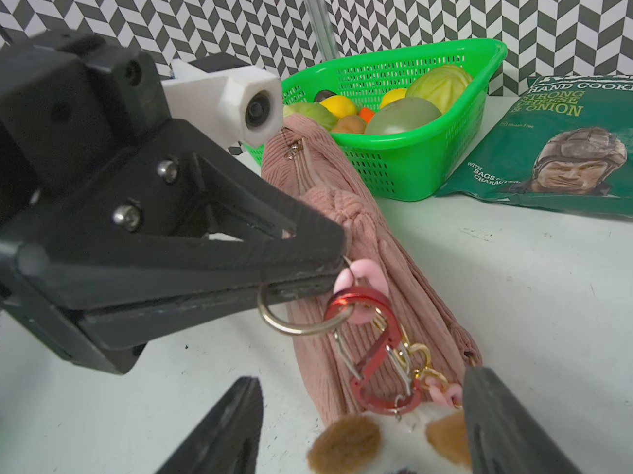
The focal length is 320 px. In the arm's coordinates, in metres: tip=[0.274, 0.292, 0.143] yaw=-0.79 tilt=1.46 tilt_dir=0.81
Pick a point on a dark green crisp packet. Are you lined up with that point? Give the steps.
Dark green crisp packet: at (590, 146)
Spot straight below the gripper: below the picture
Offset right in the picture ≈ 0.205 m
Offset up in the picture ≈ 0.219 m
Picture right, in the arm's axes = (cos(yaw), sin(yaw)) = (cos(-0.79), sin(-0.79)) = (0.704, -0.710)
Picture up, in the arm's axes = (-sin(yaw), cos(yaw)) = (0.710, 0.704)
Move = offset right · picture right + offset up · picture up = 0.205 · (0.704, -0.710) + 0.219 · (0.710, 0.704) = (0.300, 0.009) m
Goal = tip + move = (0.274, 0.292) + (0.300, 0.009) = (0.574, 0.301) m
Length of the move = √(0.300² + 0.009²) = 0.300 m
Lined up (within 0.02 m)? 0.300 ≥ 0.02, so no
